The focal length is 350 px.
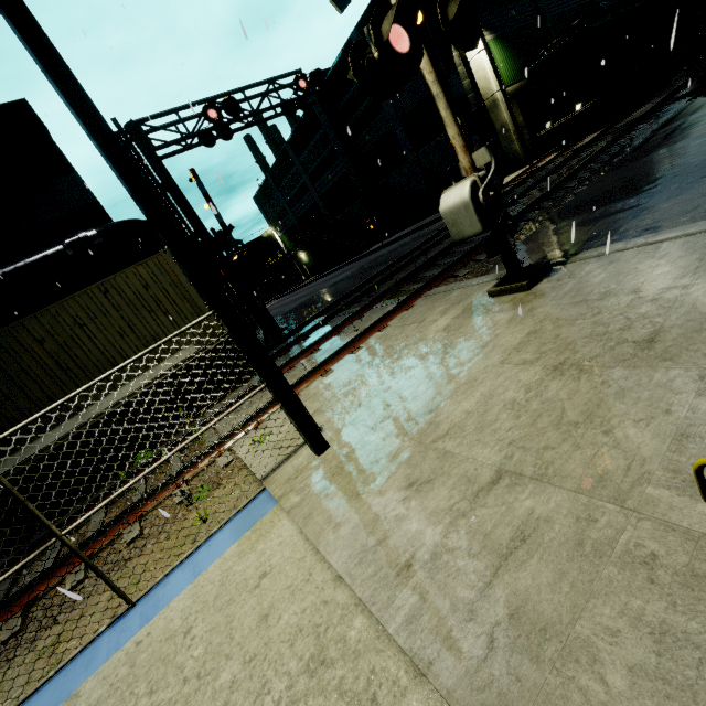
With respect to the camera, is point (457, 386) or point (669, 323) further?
point (457, 386)

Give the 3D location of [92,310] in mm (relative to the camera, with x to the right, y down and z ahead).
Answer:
(-6328, -1030, 8562)

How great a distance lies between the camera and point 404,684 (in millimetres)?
1772

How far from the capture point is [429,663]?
170cm

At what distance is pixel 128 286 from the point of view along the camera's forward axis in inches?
351

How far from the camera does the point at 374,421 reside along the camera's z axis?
4086 mm

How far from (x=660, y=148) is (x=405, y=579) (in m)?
12.7

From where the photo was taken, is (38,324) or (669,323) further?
(38,324)

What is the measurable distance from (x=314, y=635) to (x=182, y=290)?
9.18m

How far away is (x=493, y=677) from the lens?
153cm

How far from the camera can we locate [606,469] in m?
2.08

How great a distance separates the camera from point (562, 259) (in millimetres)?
5328

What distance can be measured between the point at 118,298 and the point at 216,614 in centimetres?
839

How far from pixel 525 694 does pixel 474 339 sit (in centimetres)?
363

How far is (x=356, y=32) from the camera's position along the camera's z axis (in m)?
26.9

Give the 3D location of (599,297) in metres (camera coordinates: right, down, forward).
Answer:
(2.68, -0.61, 3.84)

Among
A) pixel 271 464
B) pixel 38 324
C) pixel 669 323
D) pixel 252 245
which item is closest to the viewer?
pixel 669 323

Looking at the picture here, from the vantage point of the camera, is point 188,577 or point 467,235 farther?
point 467,235

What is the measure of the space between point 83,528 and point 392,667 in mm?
7152

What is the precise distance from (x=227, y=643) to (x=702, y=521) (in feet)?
9.87

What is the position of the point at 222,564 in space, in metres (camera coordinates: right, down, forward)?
(-1.27, 2.06, 3.44)

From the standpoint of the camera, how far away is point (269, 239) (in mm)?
75438

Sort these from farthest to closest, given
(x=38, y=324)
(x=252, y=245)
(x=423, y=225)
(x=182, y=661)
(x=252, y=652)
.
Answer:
(x=252, y=245)
(x=423, y=225)
(x=38, y=324)
(x=182, y=661)
(x=252, y=652)
